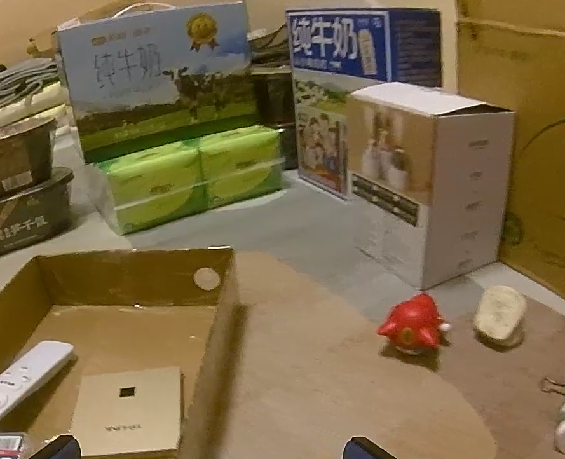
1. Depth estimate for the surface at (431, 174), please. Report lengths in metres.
The depth is 0.423m.
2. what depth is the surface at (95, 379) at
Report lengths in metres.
I'd say 0.351m.
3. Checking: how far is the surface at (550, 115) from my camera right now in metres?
The surface at (550, 115) sits about 0.421m away.
